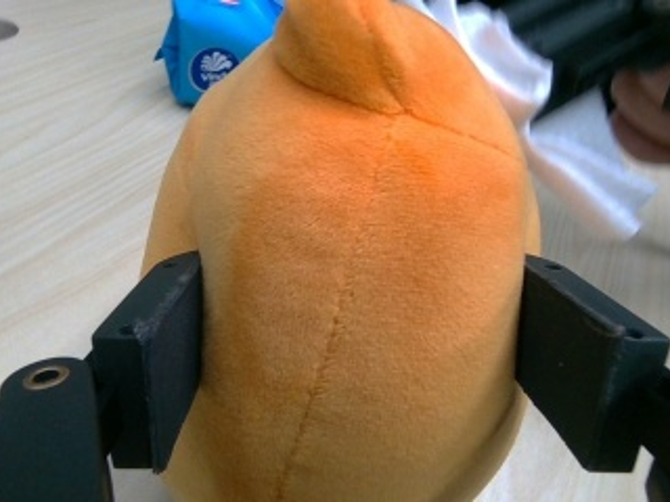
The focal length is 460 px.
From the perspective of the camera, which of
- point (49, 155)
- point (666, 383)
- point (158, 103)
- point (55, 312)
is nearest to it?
point (666, 383)

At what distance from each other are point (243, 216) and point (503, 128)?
1.96 inches

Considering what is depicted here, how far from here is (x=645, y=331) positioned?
69 mm

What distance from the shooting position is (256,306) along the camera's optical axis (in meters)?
0.08

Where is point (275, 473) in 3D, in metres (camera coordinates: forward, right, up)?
(0.077, -0.010, -0.038)

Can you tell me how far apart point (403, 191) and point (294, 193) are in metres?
0.02

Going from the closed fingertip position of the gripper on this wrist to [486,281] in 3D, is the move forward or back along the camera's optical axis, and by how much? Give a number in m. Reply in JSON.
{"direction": "back", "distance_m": 0.035}

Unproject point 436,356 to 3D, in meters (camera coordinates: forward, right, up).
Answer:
(0.076, 0.017, -0.018)

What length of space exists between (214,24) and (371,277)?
0.25 metres

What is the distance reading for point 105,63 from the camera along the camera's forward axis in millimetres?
329

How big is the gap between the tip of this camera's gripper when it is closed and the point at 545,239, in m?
0.20

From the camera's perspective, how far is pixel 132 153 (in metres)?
0.26

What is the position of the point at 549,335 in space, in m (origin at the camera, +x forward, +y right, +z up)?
(0.082, 0.038, -0.015)

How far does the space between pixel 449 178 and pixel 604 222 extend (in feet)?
0.25

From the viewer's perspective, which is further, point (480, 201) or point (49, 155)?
point (49, 155)

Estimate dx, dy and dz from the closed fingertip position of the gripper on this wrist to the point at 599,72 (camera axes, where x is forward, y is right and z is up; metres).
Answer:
(0.013, 0.068, 0.057)

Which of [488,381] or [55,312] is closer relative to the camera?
[488,381]

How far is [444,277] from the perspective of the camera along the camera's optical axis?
0.08 meters

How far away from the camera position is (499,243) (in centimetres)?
8.0

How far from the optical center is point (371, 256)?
0.07 meters

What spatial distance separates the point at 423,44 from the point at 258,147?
0.03 m

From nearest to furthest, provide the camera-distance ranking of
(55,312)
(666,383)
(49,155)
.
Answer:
(666,383)
(55,312)
(49,155)

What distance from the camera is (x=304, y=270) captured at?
7.5 centimetres

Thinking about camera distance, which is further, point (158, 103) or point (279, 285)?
point (158, 103)

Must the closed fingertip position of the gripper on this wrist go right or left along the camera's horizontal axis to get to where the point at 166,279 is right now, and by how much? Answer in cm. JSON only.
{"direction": "left", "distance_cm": 3.4}

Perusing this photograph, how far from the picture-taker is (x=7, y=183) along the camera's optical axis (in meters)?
0.23
